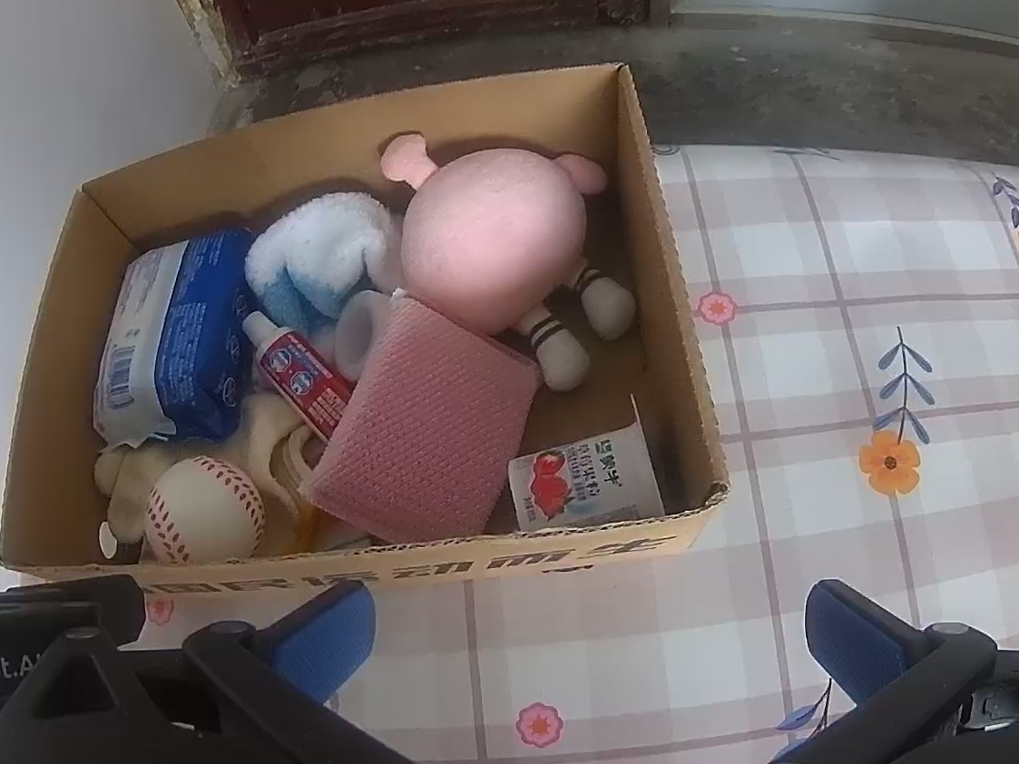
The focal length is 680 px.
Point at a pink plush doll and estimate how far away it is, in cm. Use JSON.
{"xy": [493, 243], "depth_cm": 29.8}
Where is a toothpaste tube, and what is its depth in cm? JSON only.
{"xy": [298, 377], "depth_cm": 31.4}
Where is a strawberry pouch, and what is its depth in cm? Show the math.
Location: (582, 486)
Opposite edges: (513, 498), (649, 460)
Span in the image = √((649 − 513)² + (498 − 460)²) = 141 px
Physical span ≈ 5.8 cm
Distance from the camera = focal length × physical span ÷ span in the image = 680 × 5.8 ÷ 141 = 28.0 cm
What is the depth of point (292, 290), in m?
0.333
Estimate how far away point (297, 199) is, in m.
0.334
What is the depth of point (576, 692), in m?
0.296
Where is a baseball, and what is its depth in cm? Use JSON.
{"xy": [205, 507], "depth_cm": 25.1}
